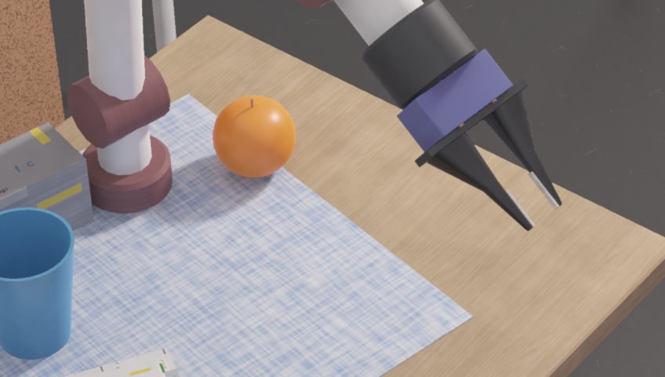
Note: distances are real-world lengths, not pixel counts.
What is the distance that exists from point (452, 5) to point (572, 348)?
1.468m

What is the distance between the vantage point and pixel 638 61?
125.33 inches

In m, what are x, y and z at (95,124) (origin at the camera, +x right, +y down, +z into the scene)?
(-0.210, -0.057, 1.956)

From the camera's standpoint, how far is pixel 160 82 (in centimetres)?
196.5

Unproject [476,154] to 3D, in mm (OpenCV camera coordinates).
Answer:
(98, -23, 1511)

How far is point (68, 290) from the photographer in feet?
6.082

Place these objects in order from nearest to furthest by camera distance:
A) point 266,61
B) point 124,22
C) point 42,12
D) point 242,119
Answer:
point 124,22, point 242,119, point 266,61, point 42,12

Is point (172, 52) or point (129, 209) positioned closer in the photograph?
point (129, 209)

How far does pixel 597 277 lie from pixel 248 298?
1.007 ft

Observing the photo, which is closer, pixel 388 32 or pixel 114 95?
pixel 388 32

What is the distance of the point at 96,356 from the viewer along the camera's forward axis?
6.182 ft

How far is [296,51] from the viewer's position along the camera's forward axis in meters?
3.218

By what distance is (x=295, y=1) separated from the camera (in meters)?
3.308

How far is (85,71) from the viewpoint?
3.193 meters

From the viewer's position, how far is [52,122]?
253.1 centimetres

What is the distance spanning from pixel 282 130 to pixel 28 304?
31.5 centimetres

